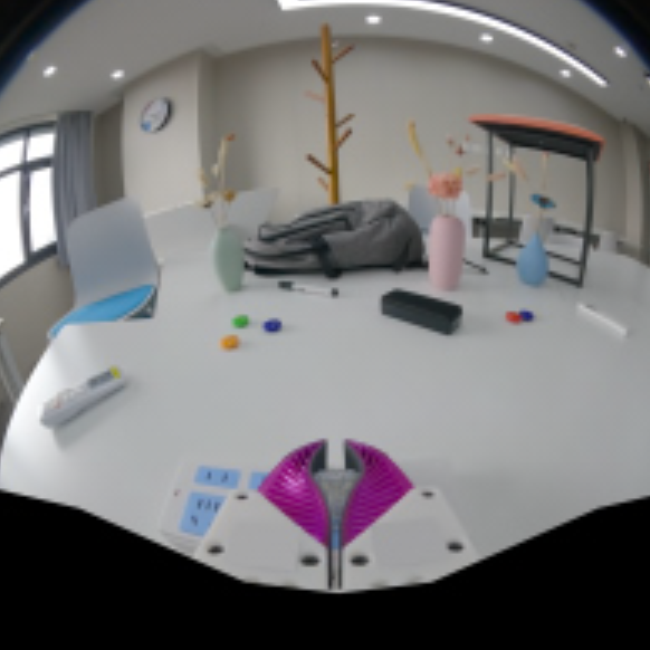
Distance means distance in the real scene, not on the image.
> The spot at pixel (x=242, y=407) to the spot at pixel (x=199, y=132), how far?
2.70 m.
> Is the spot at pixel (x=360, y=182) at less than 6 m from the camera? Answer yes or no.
Yes.
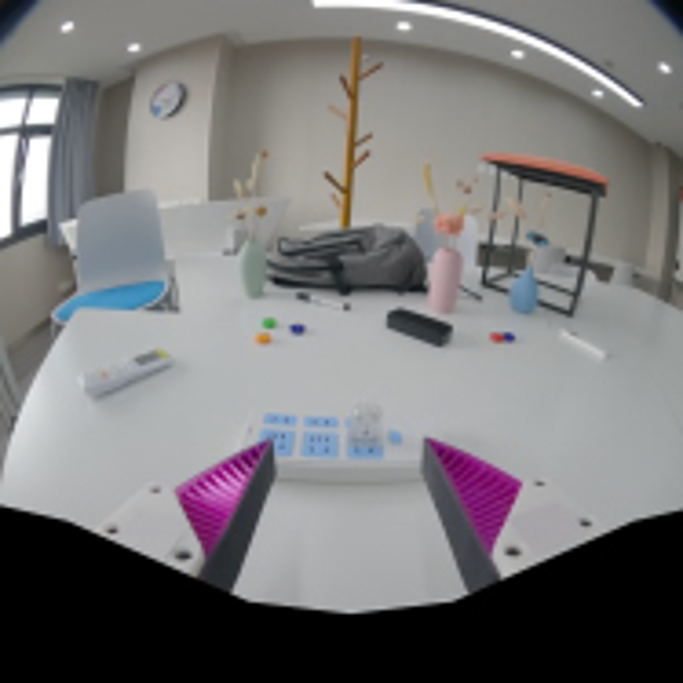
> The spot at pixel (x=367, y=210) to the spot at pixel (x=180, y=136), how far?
1.87 m.
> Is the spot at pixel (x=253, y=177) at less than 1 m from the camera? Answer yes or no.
Yes.
